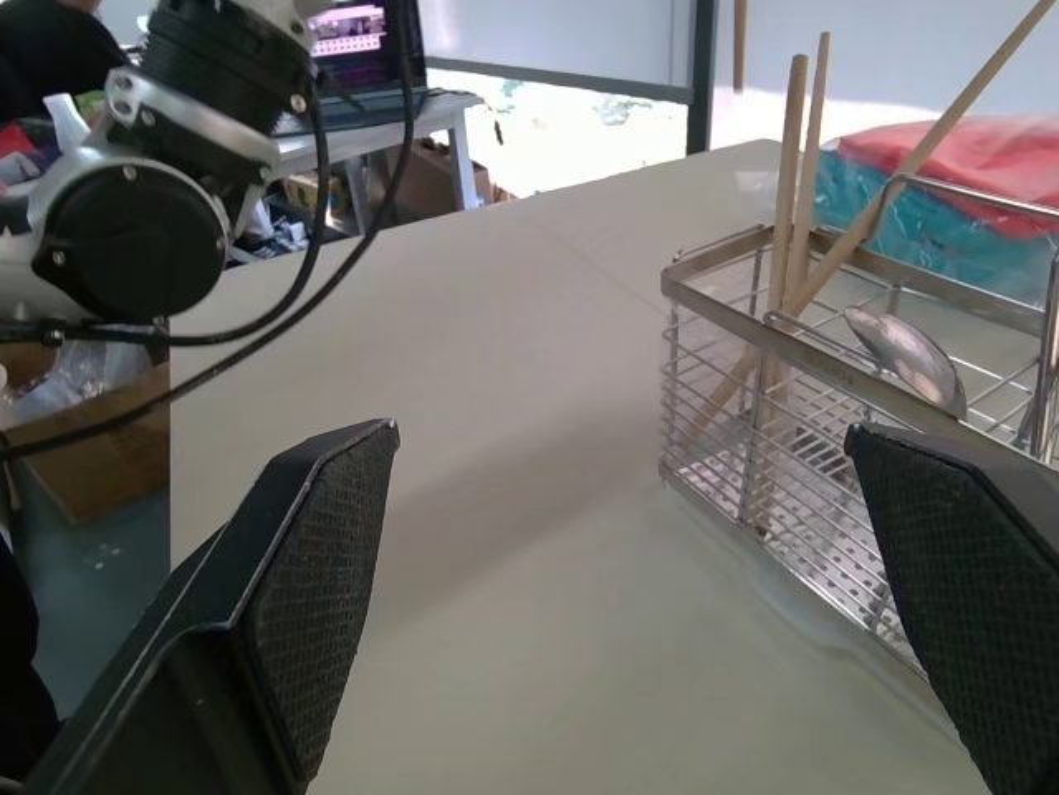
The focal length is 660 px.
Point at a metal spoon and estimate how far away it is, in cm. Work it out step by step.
Location: (904, 353)
Edges: (846, 308), (965, 397)
Span in pixels = √((965 - 846)² + (397 - 308)²) = 149 px
Physical span ≈ 4.7 cm
Depth = focal length × physical span / span in pixels = 660 × 4.7 / 149 = 20.8 cm
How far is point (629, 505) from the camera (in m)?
0.376
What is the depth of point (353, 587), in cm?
8.1
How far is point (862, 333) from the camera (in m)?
0.207
